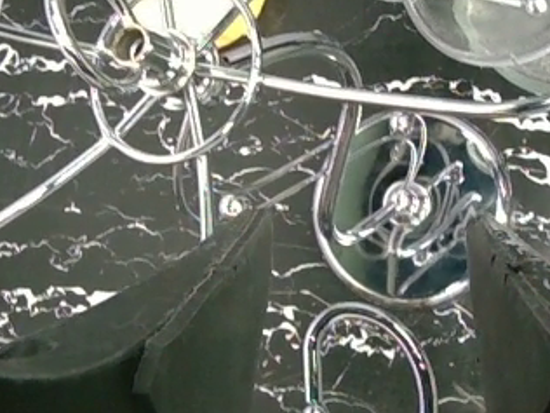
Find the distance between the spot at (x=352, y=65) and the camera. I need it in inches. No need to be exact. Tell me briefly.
Roughly 20 inches.
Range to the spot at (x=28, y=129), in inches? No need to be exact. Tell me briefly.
I'd say 25 inches.
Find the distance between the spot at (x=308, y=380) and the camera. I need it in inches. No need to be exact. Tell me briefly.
Looks like 20 inches.
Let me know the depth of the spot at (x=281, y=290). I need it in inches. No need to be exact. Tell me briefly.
About 21 inches.
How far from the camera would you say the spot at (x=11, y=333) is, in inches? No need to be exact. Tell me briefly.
The depth is 24 inches.
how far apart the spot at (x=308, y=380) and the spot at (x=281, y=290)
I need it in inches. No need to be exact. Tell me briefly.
About 3 inches apart.
